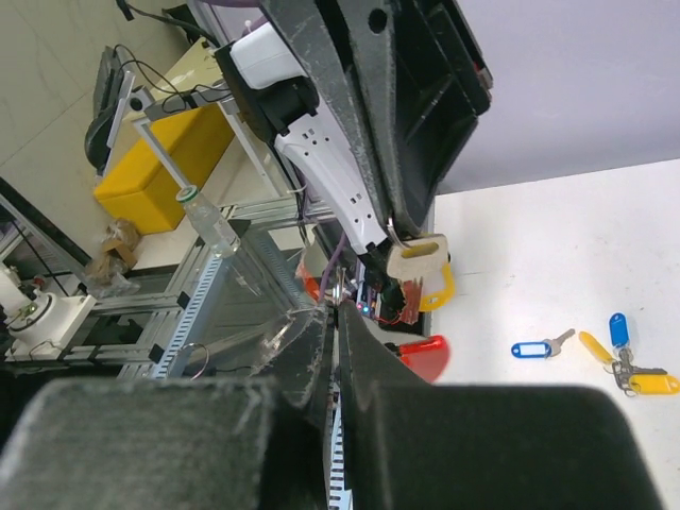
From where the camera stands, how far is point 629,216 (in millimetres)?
628

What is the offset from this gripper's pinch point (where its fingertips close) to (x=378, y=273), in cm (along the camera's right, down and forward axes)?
(5.2, 0.4, 41.7)

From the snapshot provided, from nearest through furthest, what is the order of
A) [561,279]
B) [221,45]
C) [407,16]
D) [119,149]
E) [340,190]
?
[407,16], [340,190], [561,279], [221,45], [119,149]

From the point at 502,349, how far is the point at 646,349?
16.4 centimetres

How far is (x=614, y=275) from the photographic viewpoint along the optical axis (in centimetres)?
57.1

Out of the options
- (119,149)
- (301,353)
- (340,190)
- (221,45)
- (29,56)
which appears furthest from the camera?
(119,149)

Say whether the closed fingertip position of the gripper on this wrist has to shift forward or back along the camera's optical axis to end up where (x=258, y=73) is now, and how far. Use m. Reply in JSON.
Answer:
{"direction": "forward", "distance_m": 0.309}

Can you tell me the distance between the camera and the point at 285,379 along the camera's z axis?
0.08 metres

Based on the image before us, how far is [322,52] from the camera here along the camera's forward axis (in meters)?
0.16

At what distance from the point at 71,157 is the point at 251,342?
224.4 cm

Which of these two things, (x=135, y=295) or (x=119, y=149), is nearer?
(x=135, y=295)

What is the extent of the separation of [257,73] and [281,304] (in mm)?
716

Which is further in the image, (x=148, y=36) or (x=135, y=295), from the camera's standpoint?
(x=148, y=36)

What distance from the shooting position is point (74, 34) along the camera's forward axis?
2.42 m

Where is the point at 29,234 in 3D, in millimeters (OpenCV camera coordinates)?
(-1734, -131, 2270)

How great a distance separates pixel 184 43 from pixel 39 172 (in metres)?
1.62

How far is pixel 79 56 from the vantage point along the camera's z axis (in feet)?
8.00

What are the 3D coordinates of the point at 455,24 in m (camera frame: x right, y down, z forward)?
(0.049, -0.101, 0.177)

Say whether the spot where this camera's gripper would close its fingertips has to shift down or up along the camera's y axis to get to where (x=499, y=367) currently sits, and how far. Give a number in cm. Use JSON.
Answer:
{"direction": "down", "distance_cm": 12.5}

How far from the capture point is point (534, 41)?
0.64 m

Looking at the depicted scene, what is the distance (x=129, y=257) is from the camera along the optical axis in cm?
253.0

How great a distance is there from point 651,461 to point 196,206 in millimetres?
795

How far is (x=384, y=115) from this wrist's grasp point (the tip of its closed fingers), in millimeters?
72

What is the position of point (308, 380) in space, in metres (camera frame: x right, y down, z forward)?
(-0.006, 0.023, 0.077)

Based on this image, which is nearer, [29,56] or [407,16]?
[407,16]

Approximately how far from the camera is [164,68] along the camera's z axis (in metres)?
3.02

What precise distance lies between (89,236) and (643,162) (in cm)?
271.6
